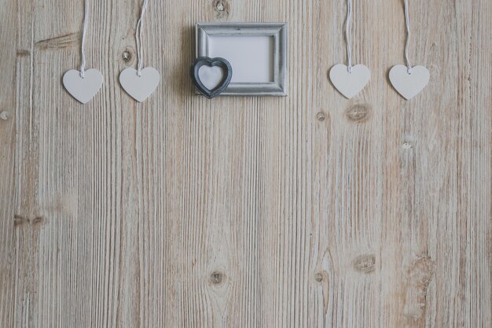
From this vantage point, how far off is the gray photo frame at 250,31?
67.8 centimetres

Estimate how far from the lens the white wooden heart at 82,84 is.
69.4 centimetres

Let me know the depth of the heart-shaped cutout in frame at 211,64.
66.9 centimetres

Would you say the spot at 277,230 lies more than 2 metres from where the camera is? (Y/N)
N

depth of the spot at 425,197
69.2 centimetres

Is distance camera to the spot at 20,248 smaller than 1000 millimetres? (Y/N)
Y

